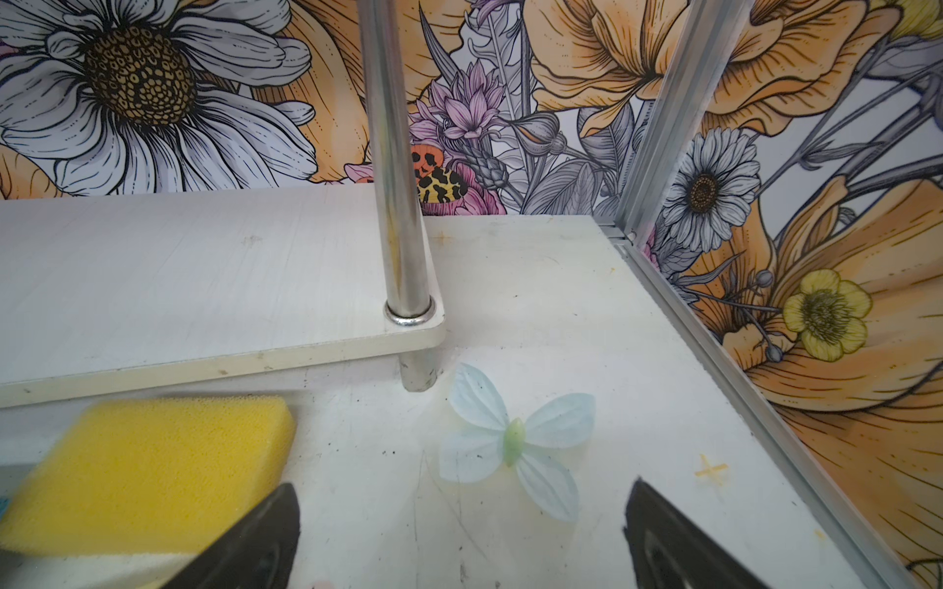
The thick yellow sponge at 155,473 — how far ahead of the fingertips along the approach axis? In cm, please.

approximately 5.2 cm

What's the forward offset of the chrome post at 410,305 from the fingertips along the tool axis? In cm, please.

approximately 10.8 cm

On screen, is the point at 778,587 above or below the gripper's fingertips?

below

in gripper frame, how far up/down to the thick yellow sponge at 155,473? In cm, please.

down by 5.9 cm

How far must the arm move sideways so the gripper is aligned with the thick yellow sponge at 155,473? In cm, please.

left by 15.9 cm

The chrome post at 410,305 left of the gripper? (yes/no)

yes

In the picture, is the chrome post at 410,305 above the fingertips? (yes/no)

yes

